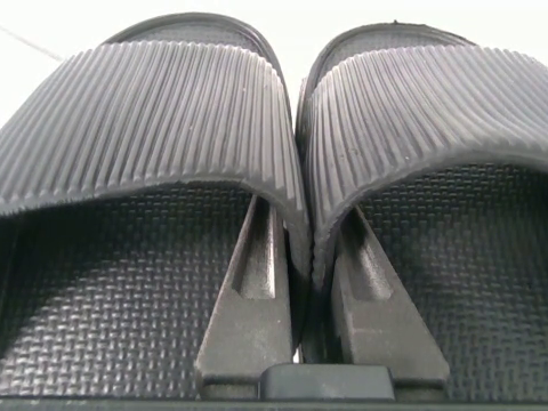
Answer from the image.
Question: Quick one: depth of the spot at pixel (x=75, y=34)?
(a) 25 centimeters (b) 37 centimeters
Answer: (b) 37 centimeters

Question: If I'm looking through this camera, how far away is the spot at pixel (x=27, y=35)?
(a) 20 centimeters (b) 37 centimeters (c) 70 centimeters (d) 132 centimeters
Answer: (b) 37 centimeters

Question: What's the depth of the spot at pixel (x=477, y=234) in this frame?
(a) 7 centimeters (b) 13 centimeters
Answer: (b) 13 centimeters

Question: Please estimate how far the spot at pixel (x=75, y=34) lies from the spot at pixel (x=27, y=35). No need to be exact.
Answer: 5 centimeters

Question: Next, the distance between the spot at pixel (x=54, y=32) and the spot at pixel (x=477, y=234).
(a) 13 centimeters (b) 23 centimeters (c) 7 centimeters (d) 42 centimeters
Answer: (d) 42 centimeters

